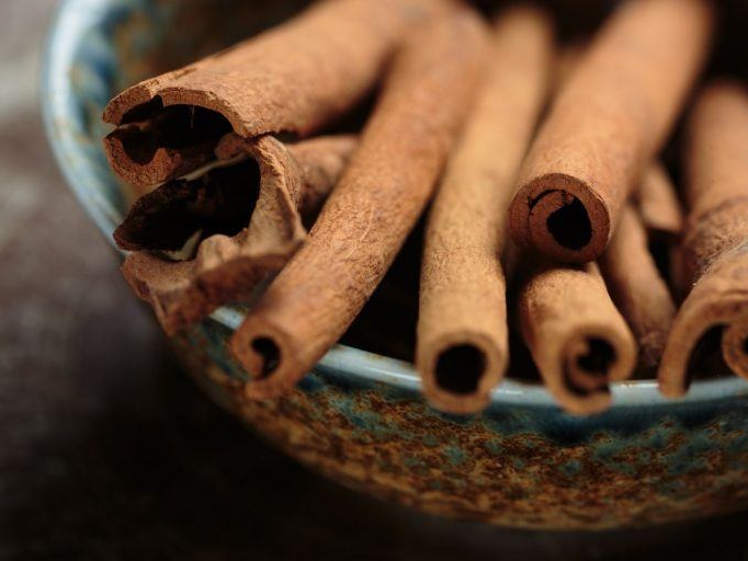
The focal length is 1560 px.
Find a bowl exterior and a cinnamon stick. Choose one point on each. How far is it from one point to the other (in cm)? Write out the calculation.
Bowl exterior: pixel (584, 449), depth ≈ 19.9 cm
Cinnamon stick: pixel (365, 206), depth ≈ 21.4 cm
Gap across the image ≈ 4.3 cm
Depth gap = 21.4 - 19.9 = 1.5 cm
Total distance = sqrt(gap across the image^2 + depth gap^2) = sqrt(4.3^2 + 1.5^2) = 4.6 cm
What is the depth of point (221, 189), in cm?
21.0
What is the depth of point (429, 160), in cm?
23.2
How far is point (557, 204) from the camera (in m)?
0.208
